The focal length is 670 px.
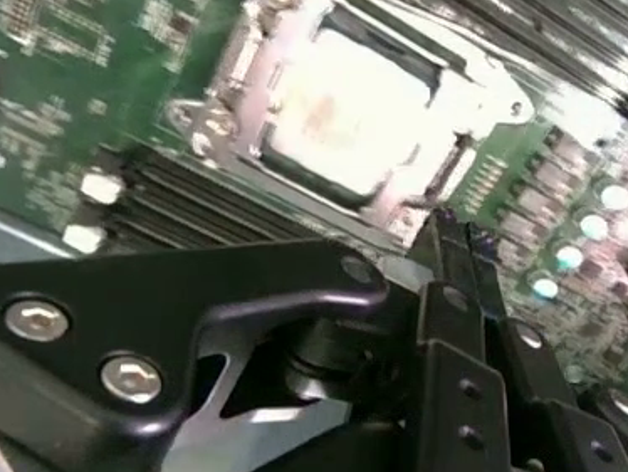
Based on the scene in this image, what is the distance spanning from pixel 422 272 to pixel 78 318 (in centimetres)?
7.2

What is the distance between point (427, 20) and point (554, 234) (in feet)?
0.284

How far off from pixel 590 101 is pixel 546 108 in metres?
0.014

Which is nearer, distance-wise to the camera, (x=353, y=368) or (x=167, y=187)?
(x=353, y=368)

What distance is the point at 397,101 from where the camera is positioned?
212 millimetres

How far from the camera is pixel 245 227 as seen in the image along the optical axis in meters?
0.243

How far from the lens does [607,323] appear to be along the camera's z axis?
246 mm

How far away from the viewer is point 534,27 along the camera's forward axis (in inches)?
8.01

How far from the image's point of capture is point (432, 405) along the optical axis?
0.268ft

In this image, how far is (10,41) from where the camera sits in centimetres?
22.7

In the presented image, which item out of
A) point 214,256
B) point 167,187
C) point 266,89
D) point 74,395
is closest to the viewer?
point 74,395

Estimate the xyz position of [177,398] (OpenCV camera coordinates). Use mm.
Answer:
(-15, 18, 73)

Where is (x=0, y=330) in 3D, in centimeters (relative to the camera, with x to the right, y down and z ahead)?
(-3.2, 1.0, 7.2)

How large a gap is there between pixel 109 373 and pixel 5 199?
199 mm

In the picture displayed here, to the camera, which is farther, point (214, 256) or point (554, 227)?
point (554, 227)

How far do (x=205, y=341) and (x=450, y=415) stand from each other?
3.3cm

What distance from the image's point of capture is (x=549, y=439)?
8.9cm

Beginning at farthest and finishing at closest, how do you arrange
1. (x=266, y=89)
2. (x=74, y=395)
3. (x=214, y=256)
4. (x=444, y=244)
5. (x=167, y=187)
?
(x=167, y=187) > (x=266, y=89) > (x=444, y=244) > (x=214, y=256) > (x=74, y=395)

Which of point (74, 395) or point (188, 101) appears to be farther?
point (188, 101)

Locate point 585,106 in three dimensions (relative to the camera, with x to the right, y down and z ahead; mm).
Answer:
(89, -43, 213)

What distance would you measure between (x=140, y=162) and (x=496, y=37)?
122mm

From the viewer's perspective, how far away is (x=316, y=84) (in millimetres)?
213

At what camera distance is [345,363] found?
0.356ft
